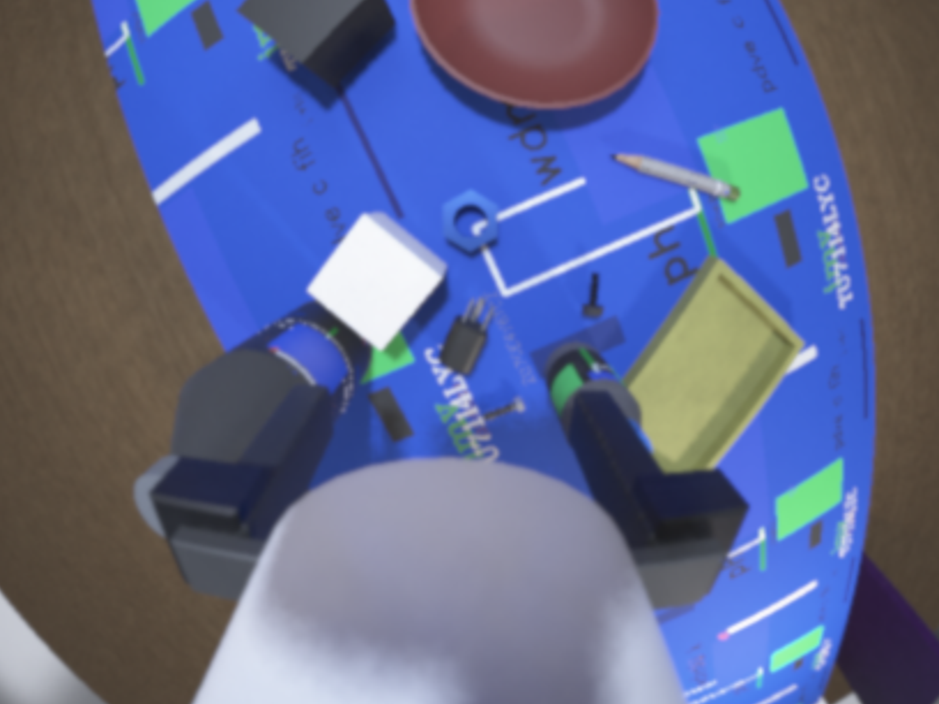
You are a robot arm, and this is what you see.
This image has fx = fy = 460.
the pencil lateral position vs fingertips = Right by 0.146 metres.
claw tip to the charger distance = 0.119 metres.
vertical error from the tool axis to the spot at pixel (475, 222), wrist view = Up by 0.055 metres.
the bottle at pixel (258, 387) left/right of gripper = Left.
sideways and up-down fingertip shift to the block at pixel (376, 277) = Left by 0.041 metres, up by 0.029 metres.
